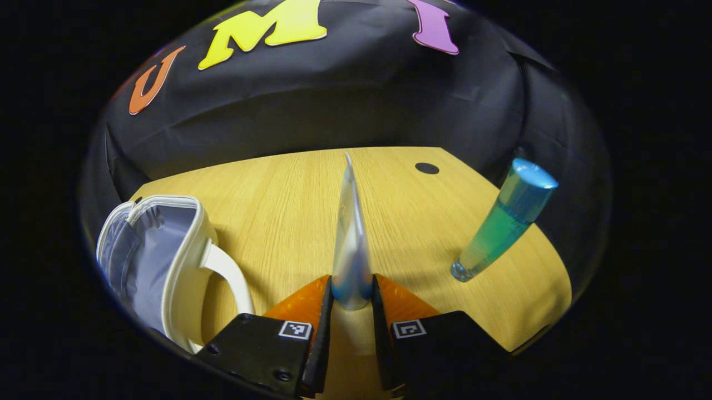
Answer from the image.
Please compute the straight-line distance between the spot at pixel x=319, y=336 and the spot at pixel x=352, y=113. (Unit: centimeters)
43.8
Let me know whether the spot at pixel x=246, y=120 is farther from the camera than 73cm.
no
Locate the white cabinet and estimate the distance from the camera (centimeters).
no white cabinet in view
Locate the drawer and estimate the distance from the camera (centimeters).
not in the image
